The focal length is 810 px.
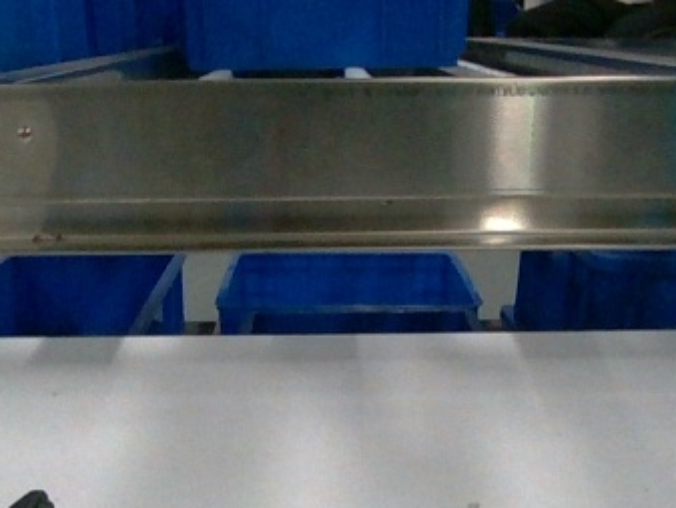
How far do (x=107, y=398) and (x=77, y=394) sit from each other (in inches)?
0.82

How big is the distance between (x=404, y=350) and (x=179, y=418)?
16.1 cm

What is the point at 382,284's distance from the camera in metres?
1.52

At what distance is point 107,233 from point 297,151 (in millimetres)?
124

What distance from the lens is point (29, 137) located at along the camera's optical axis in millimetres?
459

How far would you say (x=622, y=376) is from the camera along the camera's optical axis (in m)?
0.52

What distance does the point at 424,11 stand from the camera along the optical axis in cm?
95.3

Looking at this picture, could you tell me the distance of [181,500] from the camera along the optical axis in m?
0.41

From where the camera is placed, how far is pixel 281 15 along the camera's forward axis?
948mm

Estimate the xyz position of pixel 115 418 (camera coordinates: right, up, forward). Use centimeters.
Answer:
(-13.3, -9.8, 47.6)

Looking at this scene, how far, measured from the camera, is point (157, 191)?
47.9 cm

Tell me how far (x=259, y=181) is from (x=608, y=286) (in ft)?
1.65

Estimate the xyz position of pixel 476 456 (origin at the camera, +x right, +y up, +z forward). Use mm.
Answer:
(77, -113, 442)

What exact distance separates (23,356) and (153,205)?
0.15 m

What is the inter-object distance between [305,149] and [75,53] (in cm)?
45.7

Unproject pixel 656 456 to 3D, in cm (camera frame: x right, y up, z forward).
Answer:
(17.7, -11.3, 44.3)

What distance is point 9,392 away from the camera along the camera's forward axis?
50.1cm

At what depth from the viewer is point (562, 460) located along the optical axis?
0.44 metres
